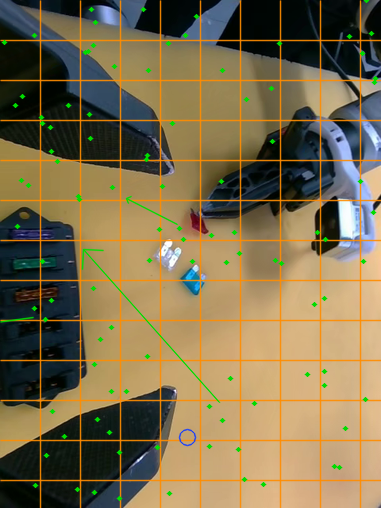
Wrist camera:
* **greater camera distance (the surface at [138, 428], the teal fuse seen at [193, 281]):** teal fuse seen at [193, 281]
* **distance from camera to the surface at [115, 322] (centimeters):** 20.6
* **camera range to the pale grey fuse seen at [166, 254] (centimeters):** 22.9
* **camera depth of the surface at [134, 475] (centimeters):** 6.9
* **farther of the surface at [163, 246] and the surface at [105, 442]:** surface at [163, 246]
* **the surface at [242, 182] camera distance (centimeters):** 24.5
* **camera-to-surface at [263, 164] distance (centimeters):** 25.1
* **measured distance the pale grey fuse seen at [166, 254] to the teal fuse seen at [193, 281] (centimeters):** 2.9
